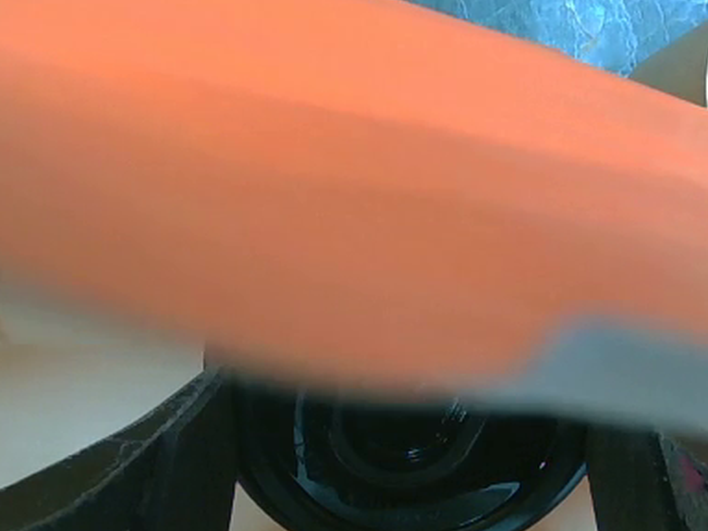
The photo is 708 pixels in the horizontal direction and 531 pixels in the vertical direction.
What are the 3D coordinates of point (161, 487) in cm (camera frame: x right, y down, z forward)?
(-2.6, 3.1, 10.1)

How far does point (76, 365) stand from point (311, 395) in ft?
0.484

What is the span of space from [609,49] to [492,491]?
237mm

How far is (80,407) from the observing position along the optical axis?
0.859 ft

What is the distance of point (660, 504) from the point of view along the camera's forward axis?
97 millimetres

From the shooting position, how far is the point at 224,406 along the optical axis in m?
0.135

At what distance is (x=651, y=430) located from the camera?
0.104 metres

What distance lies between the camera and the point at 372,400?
5.73 inches

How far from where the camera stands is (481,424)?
145 mm

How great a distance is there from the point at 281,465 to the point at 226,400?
2.0 centimetres

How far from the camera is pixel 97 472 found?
0.311 ft

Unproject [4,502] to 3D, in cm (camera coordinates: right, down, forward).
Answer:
(-4.0, 2.8, 8.7)

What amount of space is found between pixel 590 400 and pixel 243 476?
70 millimetres

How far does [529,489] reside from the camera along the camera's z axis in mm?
145

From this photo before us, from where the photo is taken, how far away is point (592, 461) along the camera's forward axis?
137 mm

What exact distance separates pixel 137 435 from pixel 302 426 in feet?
0.139

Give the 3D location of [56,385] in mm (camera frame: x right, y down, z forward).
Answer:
(-104, 42, 263)
